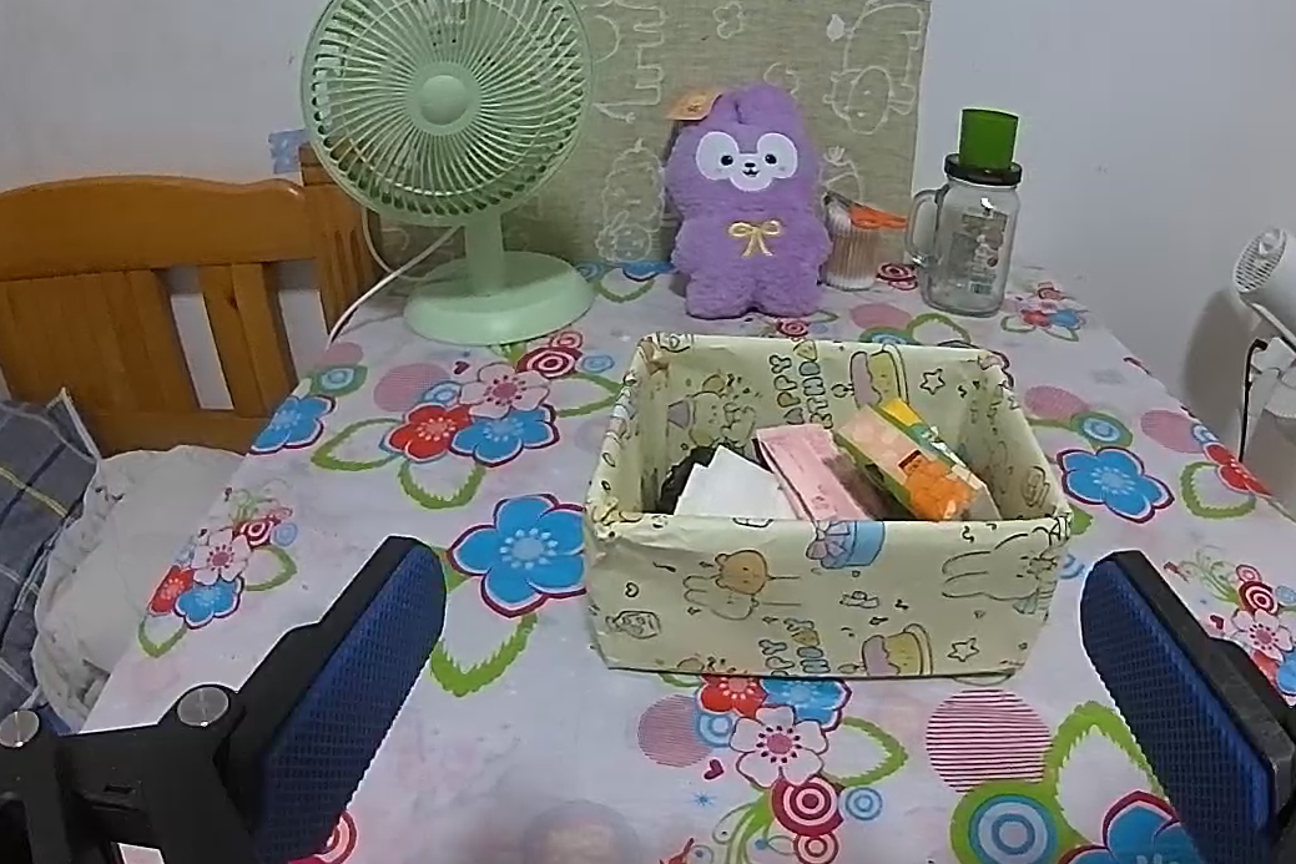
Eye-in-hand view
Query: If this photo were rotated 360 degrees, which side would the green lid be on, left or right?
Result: right
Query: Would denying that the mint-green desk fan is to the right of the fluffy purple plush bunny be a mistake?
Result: no
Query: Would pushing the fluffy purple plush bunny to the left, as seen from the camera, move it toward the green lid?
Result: no
